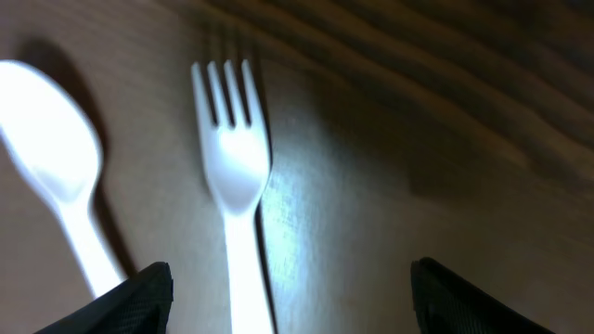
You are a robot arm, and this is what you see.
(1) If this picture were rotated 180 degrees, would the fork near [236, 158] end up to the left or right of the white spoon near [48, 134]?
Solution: left
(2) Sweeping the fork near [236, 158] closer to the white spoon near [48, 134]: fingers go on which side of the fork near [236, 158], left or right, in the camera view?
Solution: right
